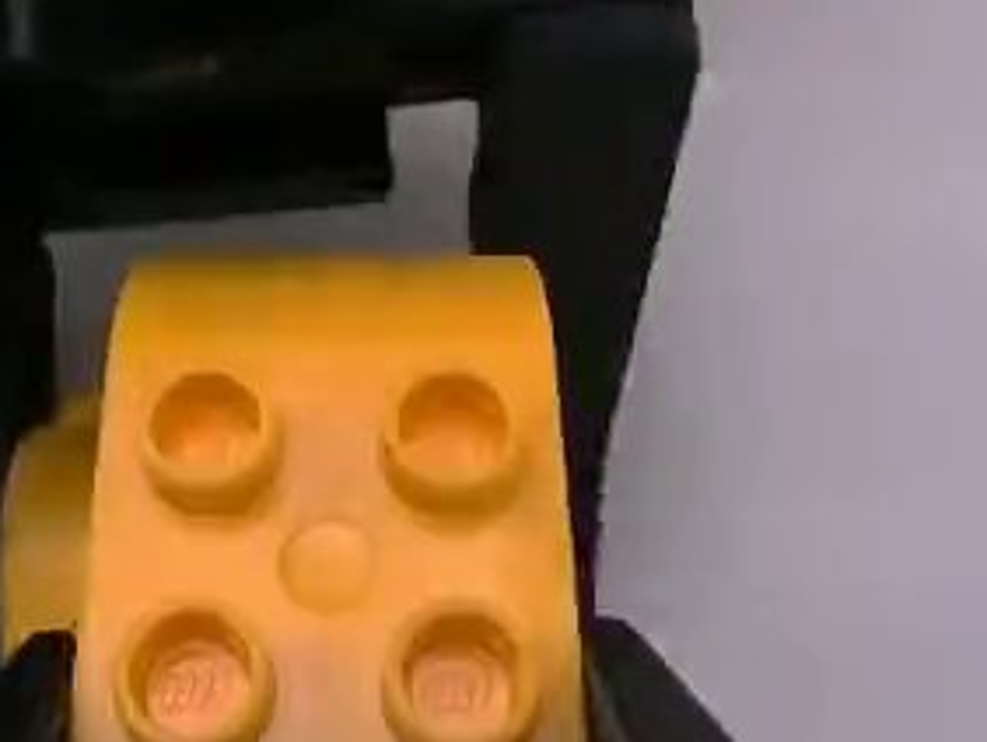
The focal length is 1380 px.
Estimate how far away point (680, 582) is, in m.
0.178
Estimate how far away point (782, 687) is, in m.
0.169
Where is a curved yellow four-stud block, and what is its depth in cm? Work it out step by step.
Position in the image: (330, 652)
Edge pixels: (76, 659), (579, 631)
Span in the image = √((579 - 76)² + (659 - 631)²) = 504 px
Physical span ≈ 3.1 cm
Distance from the camera = focal length × physical span / span in the image = 1380 × 3.1 / 504 = 8.5 cm
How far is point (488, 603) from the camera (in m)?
0.083
